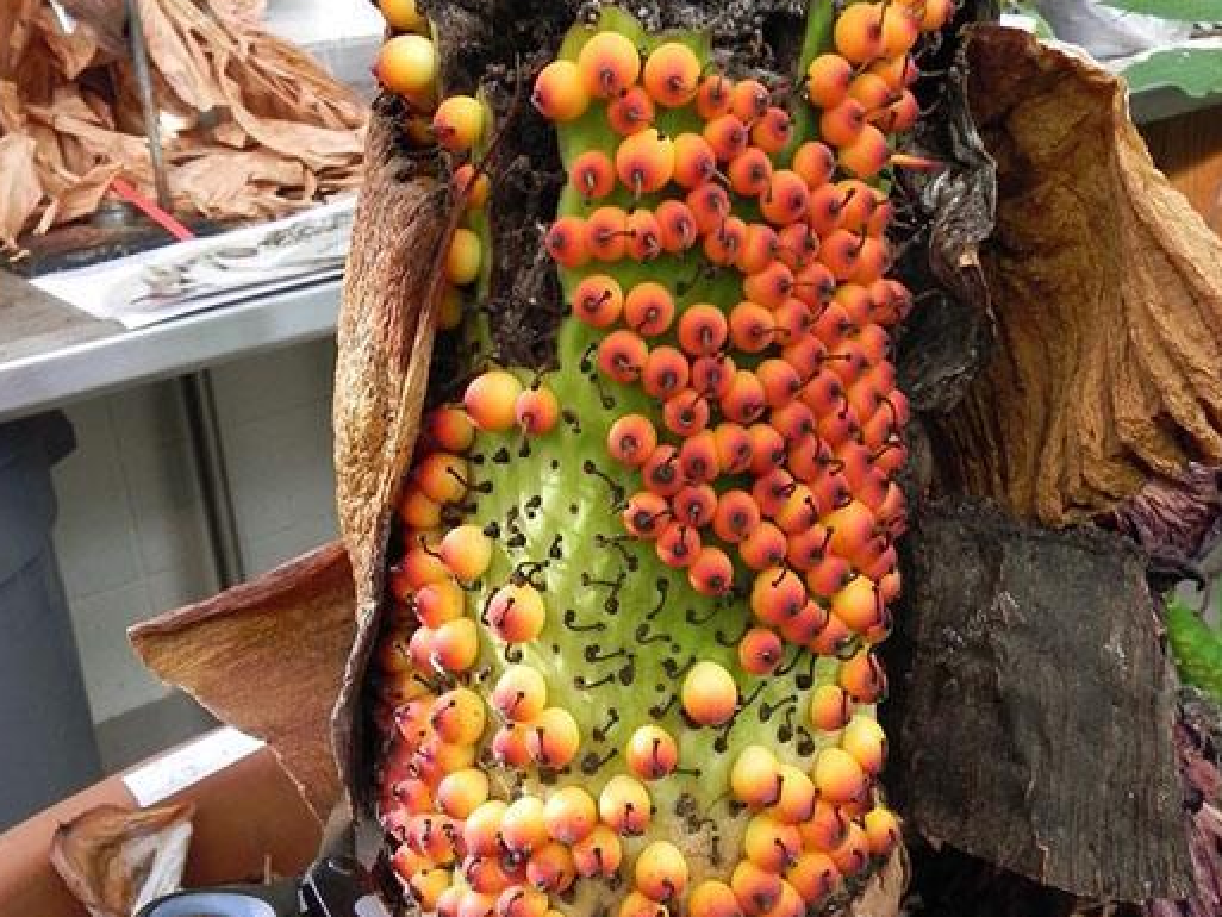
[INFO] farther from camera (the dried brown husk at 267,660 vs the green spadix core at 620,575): dried brown husk
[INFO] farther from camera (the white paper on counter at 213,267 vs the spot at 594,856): white paper on counter at 213,267
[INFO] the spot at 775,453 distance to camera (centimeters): 79.9
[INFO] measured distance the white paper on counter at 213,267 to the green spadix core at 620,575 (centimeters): 102.6
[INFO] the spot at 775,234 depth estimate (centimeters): 77.9
